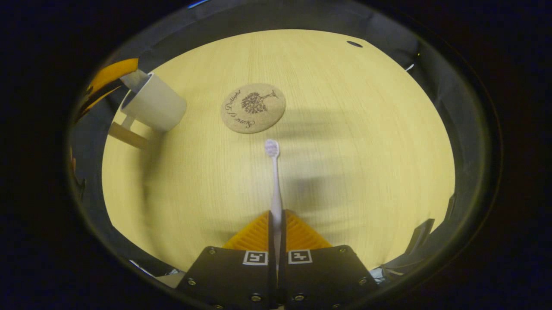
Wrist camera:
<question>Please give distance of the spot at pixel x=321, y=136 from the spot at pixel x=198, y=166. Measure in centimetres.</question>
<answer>17.0 centimetres</answer>
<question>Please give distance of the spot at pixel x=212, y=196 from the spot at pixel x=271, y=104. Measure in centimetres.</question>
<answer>15.8 centimetres</answer>
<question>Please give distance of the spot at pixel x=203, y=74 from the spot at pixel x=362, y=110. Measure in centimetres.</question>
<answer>32.4 centimetres</answer>
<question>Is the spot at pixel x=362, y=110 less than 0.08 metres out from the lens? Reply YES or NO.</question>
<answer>NO</answer>
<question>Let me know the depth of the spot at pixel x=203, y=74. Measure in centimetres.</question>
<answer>21.8 centimetres</answer>
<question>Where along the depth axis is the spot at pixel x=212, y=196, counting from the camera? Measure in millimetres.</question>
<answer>156 millimetres</answer>
